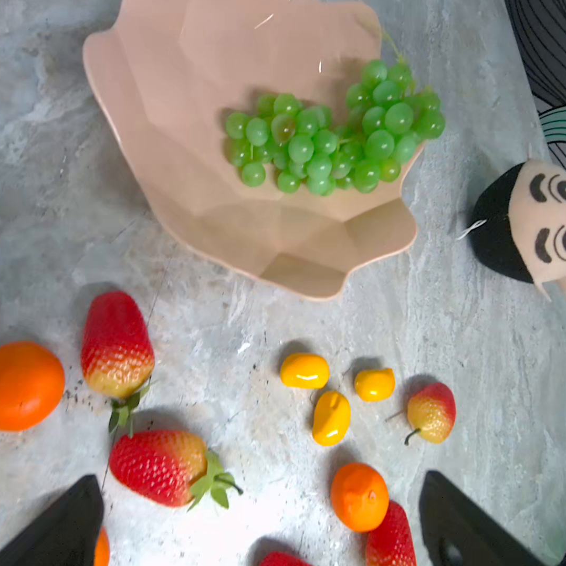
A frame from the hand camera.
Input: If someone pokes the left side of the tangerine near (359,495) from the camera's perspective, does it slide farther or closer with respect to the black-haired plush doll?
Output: Closer.
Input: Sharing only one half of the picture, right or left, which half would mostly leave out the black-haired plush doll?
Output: Left.
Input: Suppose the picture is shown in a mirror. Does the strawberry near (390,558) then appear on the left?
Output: Yes.
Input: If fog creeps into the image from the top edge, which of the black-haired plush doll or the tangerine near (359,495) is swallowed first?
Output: The black-haired plush doll.
